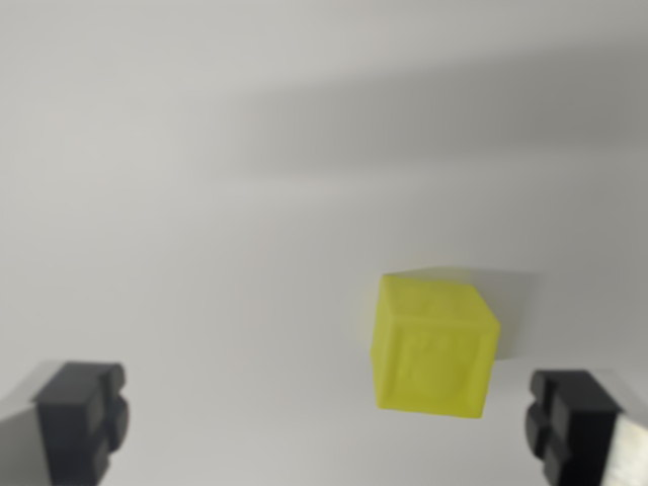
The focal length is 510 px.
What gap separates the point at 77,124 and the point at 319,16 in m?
0.14

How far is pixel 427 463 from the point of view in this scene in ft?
1.11

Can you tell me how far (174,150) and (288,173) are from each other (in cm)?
6.2

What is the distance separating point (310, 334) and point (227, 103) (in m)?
0.14

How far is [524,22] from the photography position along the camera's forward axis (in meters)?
0.26

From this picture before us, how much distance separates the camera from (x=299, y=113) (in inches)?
10.65

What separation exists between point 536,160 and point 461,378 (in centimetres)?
12.2

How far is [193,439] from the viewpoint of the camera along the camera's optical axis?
33.6 cm

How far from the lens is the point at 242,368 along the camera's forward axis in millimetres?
320

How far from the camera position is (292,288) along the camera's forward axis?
0.30 meters

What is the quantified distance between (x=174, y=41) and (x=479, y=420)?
28.3cm

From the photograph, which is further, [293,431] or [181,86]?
[293,431]

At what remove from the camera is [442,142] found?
274mm

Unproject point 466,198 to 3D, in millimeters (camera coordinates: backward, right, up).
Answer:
(-284, 74, 25)

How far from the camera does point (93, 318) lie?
310mm

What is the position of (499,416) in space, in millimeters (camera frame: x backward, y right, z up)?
(-326, 106, -109)

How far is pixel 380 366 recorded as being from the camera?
268mm

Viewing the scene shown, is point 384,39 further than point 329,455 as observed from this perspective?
No

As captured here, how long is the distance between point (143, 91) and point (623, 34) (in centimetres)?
24.4

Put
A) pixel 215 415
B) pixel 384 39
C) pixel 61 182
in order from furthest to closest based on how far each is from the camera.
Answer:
pixel 215 415
pixel 61 182
pixel 384 39

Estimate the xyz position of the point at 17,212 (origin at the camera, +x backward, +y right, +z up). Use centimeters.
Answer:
(-28.9, -17.6, 1.8)

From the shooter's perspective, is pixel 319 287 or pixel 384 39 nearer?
pixel 384 39

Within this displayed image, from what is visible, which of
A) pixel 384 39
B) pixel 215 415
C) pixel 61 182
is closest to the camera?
pixel 384 39
